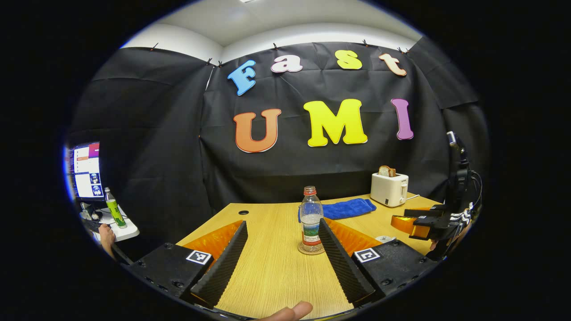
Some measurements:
i need the depth for the spot at pixel (359, 180)
Around 69 centimetres.
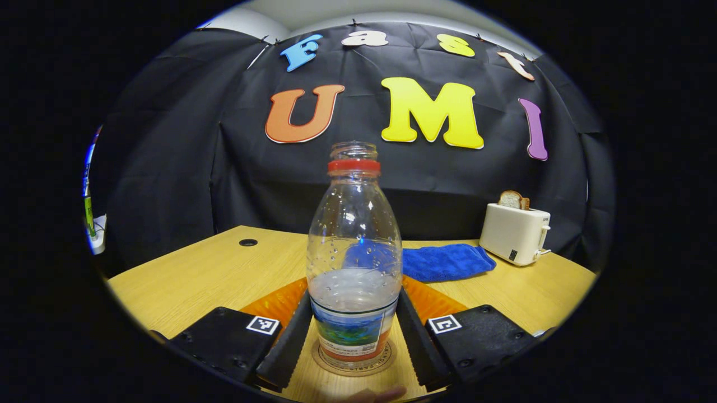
i need the depth for the spot at pixel (327, 98)
Around 49 centimetres.
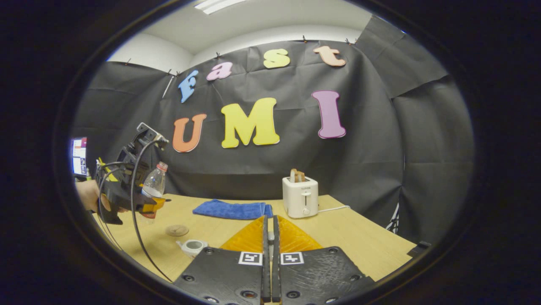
i need the depth for the spot at pixel (369, 196)
Around 58 centimetres.
